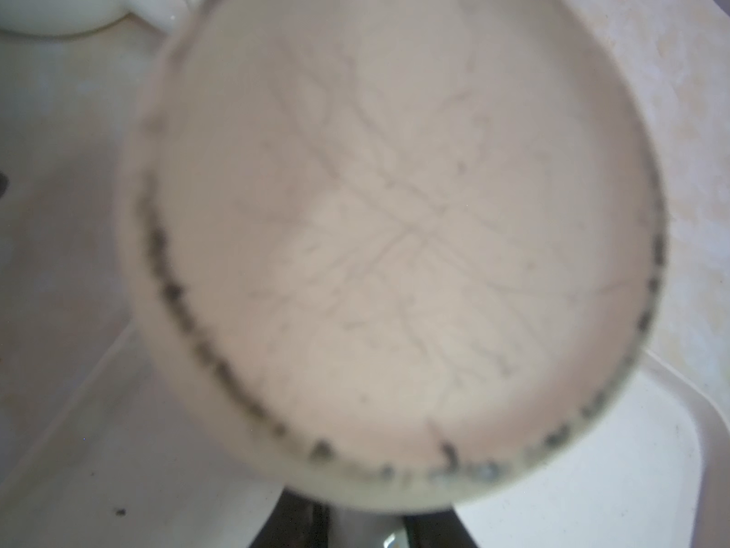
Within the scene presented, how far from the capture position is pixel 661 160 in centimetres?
20.9

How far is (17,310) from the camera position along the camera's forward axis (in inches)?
4.11

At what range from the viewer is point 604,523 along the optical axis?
0.488 feet

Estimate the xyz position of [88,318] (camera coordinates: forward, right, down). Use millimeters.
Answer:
(109, -100, 15)

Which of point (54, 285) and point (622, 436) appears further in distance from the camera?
point (622, 436)

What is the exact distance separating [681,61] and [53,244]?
40.9 cm

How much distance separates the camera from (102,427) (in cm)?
10.4

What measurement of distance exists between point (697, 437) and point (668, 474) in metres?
0.03

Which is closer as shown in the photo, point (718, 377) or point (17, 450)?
point (17, 450)

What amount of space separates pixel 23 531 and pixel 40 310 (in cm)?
6.3

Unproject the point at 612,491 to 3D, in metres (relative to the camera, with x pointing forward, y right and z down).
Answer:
(0.153, 0.119, 0.097)

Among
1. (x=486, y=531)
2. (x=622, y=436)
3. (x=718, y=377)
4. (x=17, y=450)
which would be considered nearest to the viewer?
(x=17, y=450)

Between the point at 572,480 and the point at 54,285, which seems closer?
the point at 54,285

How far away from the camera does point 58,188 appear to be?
0.369 ft

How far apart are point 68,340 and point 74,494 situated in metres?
0.05

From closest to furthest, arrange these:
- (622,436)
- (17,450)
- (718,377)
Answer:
(17,450)
(622,436)
(718,377)

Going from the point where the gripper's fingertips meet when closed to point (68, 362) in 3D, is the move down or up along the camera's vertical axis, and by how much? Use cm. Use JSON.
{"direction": "up", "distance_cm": 1.8}

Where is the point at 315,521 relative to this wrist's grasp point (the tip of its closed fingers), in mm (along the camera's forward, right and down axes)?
(-31, -8, 1)

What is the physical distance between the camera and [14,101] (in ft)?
0.37

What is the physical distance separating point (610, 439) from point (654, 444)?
2.8cm

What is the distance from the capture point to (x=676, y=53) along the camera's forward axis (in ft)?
0.77

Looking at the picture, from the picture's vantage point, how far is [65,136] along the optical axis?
115mm

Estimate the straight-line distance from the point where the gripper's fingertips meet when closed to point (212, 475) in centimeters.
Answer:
5.7

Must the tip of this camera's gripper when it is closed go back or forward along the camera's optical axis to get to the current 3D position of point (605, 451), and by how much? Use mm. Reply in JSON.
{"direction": "forward", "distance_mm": 59}

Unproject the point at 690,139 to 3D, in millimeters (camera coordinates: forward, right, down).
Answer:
(222, 237, -92)

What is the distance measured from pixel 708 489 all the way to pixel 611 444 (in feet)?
0.21

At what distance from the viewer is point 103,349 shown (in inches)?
4.30
